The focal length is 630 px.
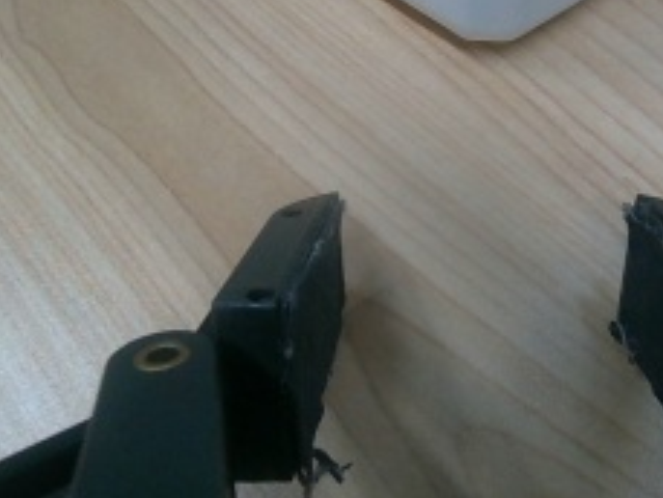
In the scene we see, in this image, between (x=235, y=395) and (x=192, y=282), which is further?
(x=192, y=282)

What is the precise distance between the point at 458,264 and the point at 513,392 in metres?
0.025

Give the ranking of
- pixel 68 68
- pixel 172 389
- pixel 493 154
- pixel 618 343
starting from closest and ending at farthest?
pixel 172 389 < pixel 618 343 < pixel 493 154 < pixel 68 68

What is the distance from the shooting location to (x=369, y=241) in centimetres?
11.7

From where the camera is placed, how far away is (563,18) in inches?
5.39

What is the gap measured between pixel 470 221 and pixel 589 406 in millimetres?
39

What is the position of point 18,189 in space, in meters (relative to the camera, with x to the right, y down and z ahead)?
(-0.061, -0.012, 0.133)

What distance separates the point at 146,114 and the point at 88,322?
4.6 cm

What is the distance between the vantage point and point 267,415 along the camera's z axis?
7.4cm

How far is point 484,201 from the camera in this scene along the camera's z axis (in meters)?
0.118

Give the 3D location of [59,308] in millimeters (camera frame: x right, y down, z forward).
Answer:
(-47, 10, 120)

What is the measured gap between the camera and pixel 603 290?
0.351ft

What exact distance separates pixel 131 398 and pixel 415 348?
0.054 metres

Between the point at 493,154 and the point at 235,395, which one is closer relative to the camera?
the point at 235,395

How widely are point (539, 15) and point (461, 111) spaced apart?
2.6 cm

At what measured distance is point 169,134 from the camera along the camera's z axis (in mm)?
135

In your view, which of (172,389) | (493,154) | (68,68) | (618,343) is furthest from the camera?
(68,68)

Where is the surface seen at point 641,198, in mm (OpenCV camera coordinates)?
(45, -7, 86)

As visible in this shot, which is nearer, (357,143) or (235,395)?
(235,395)

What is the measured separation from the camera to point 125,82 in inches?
5.61

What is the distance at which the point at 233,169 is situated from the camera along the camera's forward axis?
0.422ft

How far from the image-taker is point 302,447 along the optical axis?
0.075 metres

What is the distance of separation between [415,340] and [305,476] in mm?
28
